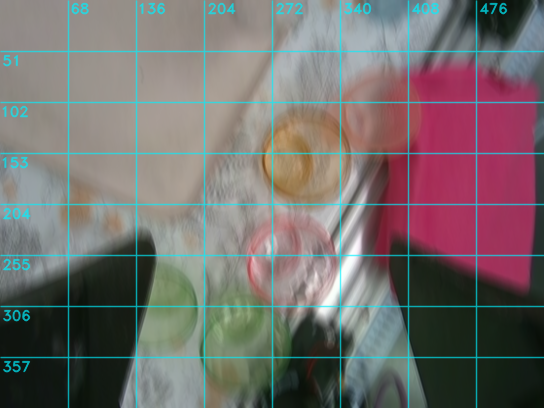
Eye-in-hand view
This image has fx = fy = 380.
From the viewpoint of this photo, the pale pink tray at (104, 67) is 38 centimeters away.
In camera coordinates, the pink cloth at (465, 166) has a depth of 42 centimeters.
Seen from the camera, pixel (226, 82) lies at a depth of 41 centimeters.
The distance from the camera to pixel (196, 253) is 42 centimeters.
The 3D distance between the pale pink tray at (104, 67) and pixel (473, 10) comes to 44 centimeters.
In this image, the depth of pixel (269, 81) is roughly 42 centimeters.
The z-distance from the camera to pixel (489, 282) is 10 centimeters.
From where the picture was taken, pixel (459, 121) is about 41 centimeters away.
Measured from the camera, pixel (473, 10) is 46 centimeters away.
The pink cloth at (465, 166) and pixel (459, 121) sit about 5 centimeters from each other.
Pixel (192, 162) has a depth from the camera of 41 centimeters.
